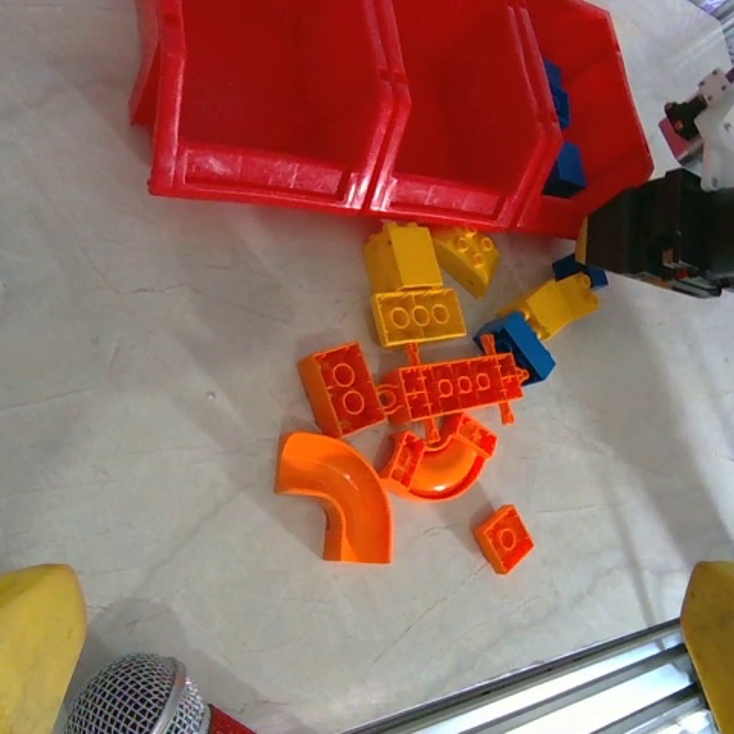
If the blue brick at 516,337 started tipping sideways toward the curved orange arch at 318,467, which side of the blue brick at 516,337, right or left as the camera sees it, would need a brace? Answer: left
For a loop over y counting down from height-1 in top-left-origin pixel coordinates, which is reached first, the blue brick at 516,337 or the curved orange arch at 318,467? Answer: the curved orange arch
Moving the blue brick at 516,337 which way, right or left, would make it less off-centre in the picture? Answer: left
